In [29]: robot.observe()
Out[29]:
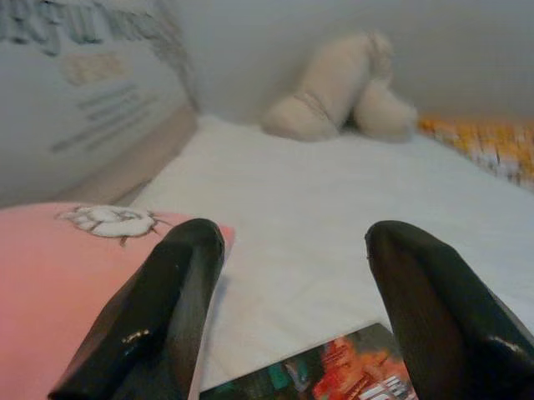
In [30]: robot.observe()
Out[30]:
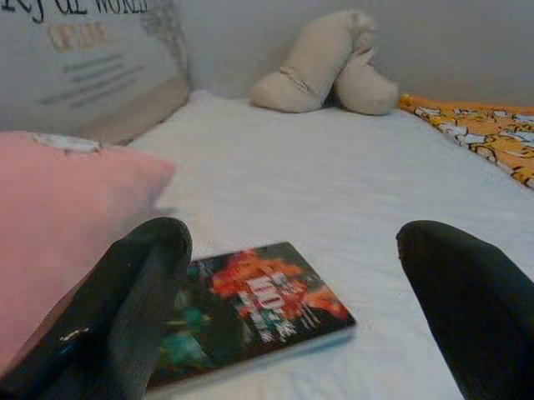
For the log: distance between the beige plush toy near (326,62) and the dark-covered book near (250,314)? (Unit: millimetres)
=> 897
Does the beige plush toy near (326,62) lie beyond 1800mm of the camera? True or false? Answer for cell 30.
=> False.
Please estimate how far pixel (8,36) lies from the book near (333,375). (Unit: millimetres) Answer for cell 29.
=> 487
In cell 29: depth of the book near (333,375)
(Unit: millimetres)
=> 274
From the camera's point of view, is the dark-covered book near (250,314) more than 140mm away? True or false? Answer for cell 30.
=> True.
